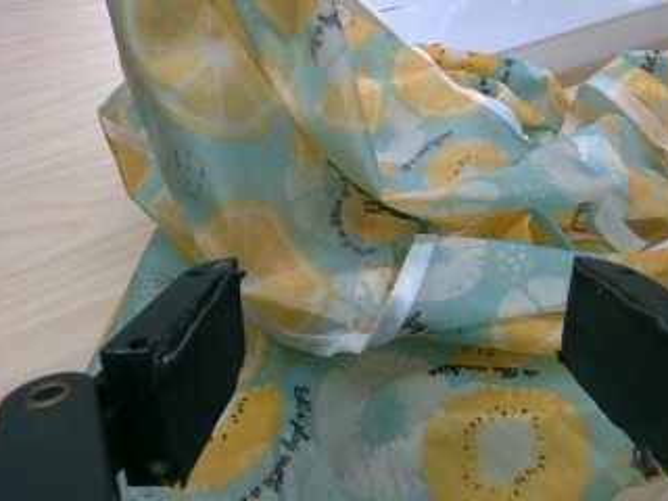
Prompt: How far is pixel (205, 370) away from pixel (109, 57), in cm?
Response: 31.3

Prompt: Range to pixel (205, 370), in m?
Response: 0.081

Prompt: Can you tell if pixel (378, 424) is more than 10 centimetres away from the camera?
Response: Yes.

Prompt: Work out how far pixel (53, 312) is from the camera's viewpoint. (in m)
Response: 0.202

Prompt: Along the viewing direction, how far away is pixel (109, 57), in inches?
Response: 12.6

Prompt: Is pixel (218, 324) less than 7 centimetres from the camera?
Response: No.

